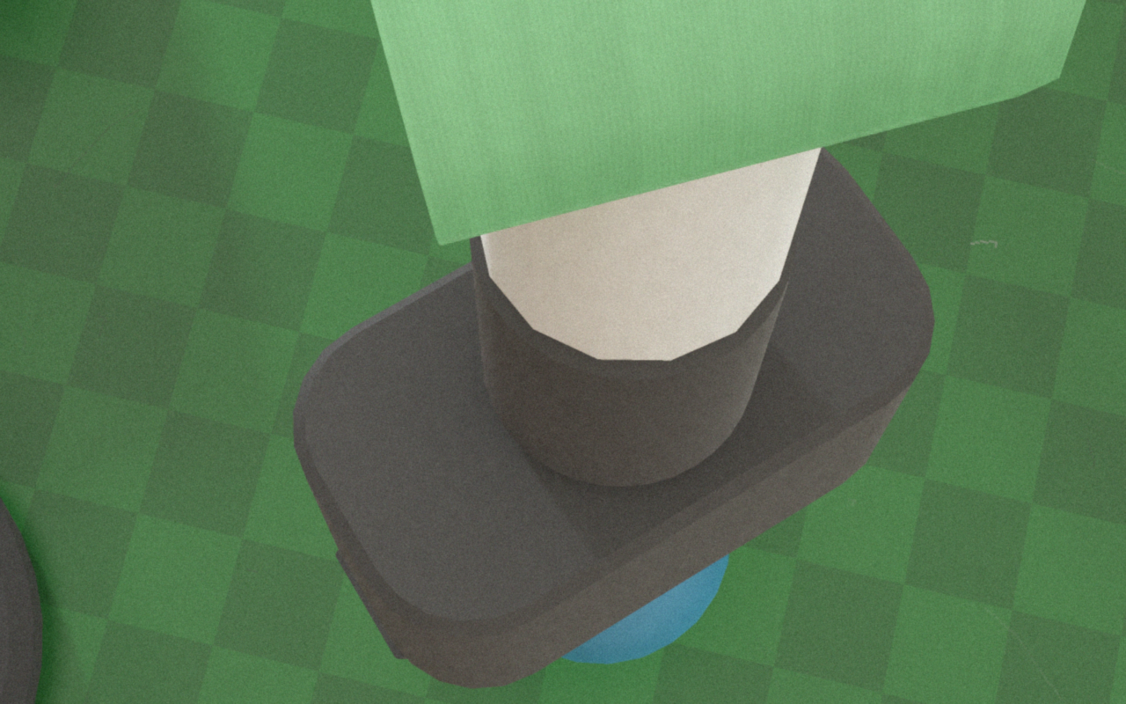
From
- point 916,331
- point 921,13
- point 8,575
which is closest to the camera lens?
point 921,13

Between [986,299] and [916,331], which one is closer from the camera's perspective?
[916,331]

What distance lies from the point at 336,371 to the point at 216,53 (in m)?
0.259

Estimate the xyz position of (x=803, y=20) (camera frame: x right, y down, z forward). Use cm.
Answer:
(2.0, -2.7, 14.0)

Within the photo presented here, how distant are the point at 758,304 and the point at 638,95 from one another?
3.24 inches

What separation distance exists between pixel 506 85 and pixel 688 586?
8.98 inches

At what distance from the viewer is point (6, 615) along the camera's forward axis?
0.458m

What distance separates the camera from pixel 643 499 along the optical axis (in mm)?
268

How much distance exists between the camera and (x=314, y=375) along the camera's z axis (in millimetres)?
275

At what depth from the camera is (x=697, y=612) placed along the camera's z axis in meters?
0.361

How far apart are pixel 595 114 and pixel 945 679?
360mm

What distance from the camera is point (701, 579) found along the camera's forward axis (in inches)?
14.02

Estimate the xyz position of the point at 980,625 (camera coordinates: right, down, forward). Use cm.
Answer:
(11.5, 7.5, 47.3)

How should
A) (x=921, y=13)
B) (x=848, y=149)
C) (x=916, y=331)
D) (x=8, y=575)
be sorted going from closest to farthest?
(x=921, y=13) → (x=916, y=331) → (x=8, y=575) → (x=848, y=149)

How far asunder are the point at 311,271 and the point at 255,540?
0.257 ft

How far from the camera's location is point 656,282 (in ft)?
0.638

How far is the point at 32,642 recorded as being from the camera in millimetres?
462

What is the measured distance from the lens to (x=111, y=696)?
1.547 ft

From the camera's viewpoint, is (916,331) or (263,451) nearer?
(916,331)

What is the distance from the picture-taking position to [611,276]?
0.193 m

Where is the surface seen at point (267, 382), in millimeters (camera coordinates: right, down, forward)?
(-84, 9, 488)

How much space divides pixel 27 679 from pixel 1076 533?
28.8 cm
